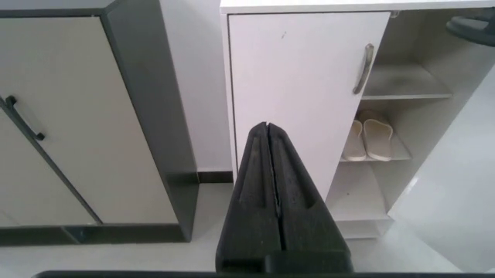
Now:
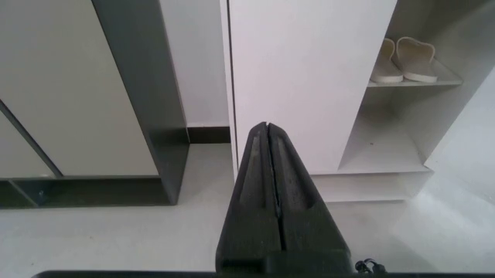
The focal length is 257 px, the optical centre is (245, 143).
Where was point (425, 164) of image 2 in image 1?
[388, 214]
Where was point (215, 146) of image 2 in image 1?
[221, 186]
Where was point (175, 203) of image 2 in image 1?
[190, 240]
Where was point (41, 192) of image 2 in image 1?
[81, 232]
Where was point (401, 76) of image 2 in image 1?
[364, 156]
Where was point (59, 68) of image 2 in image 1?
[114, 165]
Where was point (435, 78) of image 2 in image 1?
[389, 158]
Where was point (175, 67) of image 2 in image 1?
[189, 130]
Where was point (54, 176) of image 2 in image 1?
[96, 224]
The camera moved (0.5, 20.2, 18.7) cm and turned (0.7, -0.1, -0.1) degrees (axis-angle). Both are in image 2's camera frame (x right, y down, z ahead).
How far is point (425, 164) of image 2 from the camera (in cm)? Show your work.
Match in image 1: (388, 214)
Lens distortion: small
With the camera's turn undone = (388, 214) rotated by (-0.7, 0.1, 0.1) degrees = (389, 218)
Shift in y = 218 - 164 = 54 px
Pixels from centre = 218 - 143 = 75 px
Depth = (focal length · move down - pixels from centre · move ahead) / shift = (257 · 20.2 - 75 · 18.7) / 54 = (5191.4 - 1402.5) / 54 = 3788.9 / 54 = 70.2 cm
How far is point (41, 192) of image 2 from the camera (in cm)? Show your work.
Match in image 1: (81, 232)
Lens distortion: small
With the camera's turn undone = (81, 232) rotated by (-0.7, 0.1, 0.1) degrees = (81, 235)
Shift in y = 235 - 192 = 43 px
Pixels from centre = 235 - 143 = 92 px
Depth = (focal length · move down - pixels from centre · move ahead) / shift = (257 · 20.2 - 92 · 18.7) / 43 = (5191.4 - 1720.4) / 43 = 3471 / 43 = 80.7 cm
